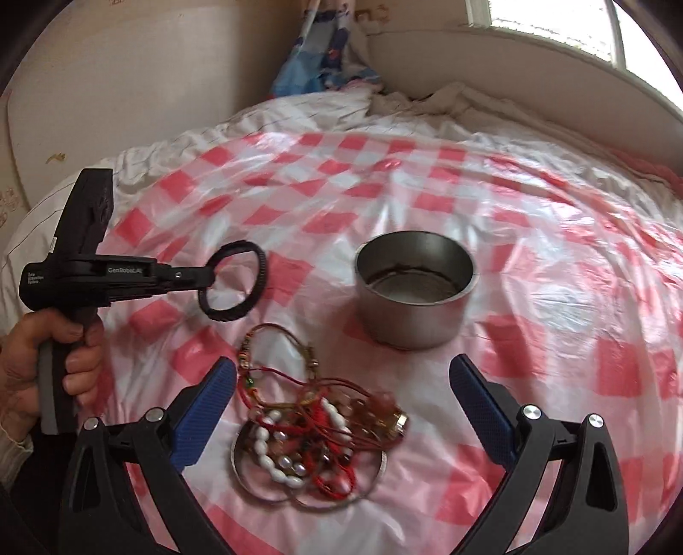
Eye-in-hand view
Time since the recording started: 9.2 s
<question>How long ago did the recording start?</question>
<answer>9.2 seconds ago</answer>
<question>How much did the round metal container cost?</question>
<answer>The photo can't tell us what the metal container cost.</answer>
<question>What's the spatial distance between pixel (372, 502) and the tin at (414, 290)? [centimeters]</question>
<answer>Straight line: 17.7 cm.</answer>
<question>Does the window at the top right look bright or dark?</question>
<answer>Very bright, nearly washed out</answer>
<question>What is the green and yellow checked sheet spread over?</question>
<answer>The checked sheet is actually red or pink and white, and it's spread over what looks like a bed.</answer>
